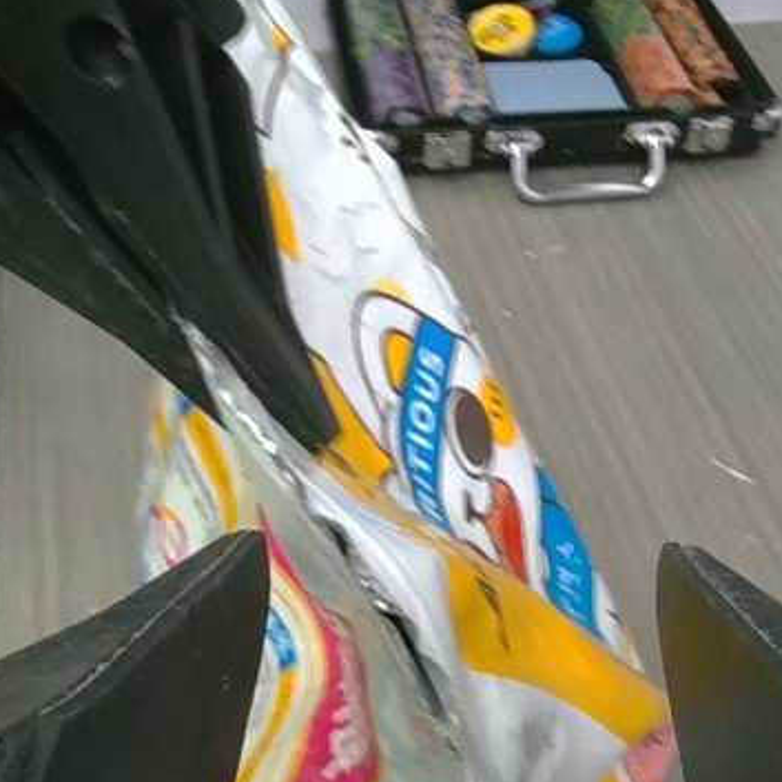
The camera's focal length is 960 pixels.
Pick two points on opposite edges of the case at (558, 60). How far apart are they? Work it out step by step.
Actual size ≈ 29.7 cm
Endpoints: (340, 60), (752, 60)
Apparent size = 752 − 340 = 412 px
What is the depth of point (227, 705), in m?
0.129
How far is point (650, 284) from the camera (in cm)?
59.4
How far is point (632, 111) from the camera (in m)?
0.633
